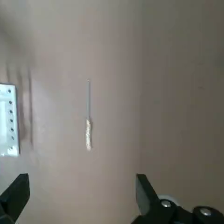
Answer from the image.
Question: Along the approach direction, how far is the test tube brush at pixel 88,122 past the fingertips? Round it. Reply in plain English.
Answer: To be level with the test tube brush at pixel 88,122, the gripper must still advance 0.34 meters.

